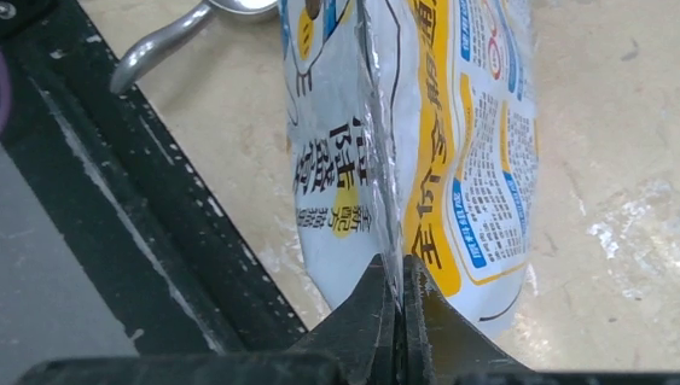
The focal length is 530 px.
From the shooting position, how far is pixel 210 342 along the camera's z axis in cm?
41.0

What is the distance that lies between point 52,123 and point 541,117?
1.264 ft

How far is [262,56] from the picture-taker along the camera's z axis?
0.432 meters

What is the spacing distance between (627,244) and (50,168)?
45.4 cm

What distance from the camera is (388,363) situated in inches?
2.92

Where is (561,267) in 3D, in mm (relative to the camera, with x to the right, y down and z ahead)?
(171, 58, 387)

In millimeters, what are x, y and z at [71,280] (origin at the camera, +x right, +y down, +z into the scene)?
(-204, 68, 428)

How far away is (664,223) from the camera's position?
379mm

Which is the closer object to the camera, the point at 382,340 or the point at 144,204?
the point at 382,340

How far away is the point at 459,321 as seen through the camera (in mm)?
93

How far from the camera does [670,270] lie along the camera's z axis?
1.232 ft

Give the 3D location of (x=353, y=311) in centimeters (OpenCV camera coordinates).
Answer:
(0.3, 2.3, 9.9)

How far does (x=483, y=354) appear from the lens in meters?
0.078

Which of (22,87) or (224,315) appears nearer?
(224,315)

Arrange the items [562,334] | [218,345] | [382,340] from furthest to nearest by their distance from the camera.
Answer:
[218,345], [562,334], [382,340]

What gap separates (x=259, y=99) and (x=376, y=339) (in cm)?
36.4

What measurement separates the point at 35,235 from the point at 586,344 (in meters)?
0.434

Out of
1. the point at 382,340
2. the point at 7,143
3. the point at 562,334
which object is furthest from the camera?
the point at 7,143

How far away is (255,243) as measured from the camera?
420mm

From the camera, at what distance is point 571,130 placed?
0.395 m

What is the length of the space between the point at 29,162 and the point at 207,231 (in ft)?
0.492

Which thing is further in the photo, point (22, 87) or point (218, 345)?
point (22, 87)
